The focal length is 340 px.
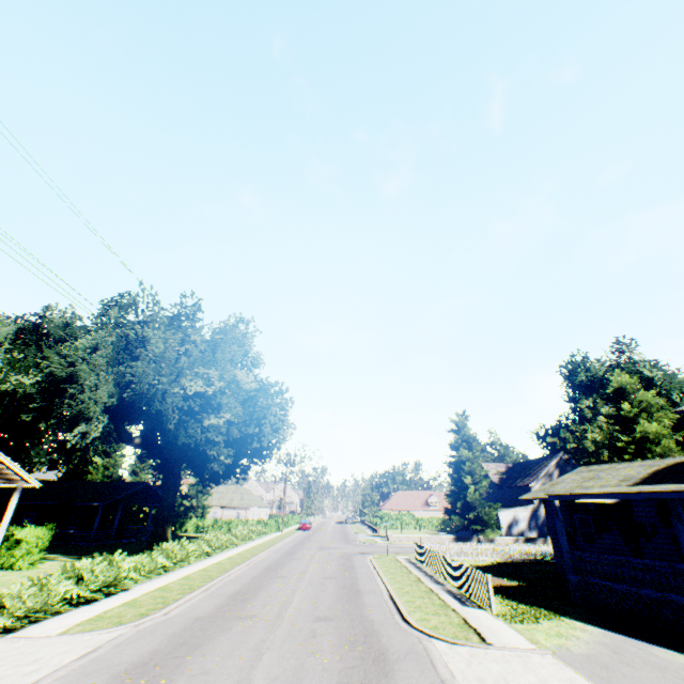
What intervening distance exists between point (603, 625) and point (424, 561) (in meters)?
13.3

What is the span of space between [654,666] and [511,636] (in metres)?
3.44

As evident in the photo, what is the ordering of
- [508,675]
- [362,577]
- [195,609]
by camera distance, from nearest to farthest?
[508,675], [195,609], [362,577]

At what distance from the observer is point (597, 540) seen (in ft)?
62.7

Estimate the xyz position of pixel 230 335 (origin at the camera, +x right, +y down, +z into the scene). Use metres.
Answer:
(-11.35, -0.71, 34.75)

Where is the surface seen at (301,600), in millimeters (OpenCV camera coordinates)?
(-1721, 11084, 14688)

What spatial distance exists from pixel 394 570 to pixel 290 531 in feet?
120

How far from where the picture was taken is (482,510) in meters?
42.3

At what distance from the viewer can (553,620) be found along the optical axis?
12656mm

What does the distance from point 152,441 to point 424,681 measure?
2506 centimetres

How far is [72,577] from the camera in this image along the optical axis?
1332 centimetres

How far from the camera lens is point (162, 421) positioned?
25141 millimetres

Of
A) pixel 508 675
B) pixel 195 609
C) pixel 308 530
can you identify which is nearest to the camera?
pixel 508 675

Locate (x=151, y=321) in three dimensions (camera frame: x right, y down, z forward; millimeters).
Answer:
(-16055, -1754, 28781)

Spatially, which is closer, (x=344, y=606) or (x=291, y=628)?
(x=291, y=628)

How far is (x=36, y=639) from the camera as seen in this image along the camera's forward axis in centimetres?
978

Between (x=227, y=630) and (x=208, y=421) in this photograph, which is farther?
(x=208, y=421)

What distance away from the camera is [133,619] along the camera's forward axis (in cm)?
1152

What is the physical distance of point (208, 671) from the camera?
323 inches

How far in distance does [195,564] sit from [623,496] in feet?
78.9

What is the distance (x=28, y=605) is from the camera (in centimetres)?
1077

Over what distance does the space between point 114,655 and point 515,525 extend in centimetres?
4832
